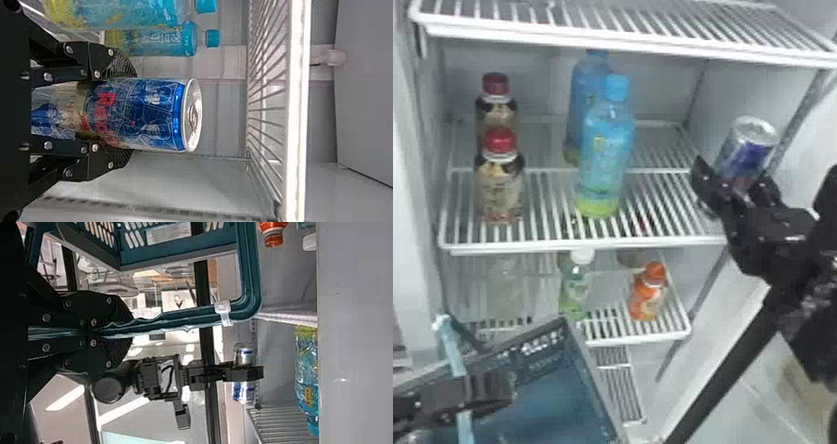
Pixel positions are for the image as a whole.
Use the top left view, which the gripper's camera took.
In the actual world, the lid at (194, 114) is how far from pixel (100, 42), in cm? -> 29.7 centimeters
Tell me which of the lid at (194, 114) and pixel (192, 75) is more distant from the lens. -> Pixel (192, 75)
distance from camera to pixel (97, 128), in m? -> 0.136 meters
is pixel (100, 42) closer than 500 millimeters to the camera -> Yes
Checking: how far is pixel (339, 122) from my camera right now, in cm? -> 43.6 centimeters
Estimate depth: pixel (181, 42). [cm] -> 34.6 centimeters
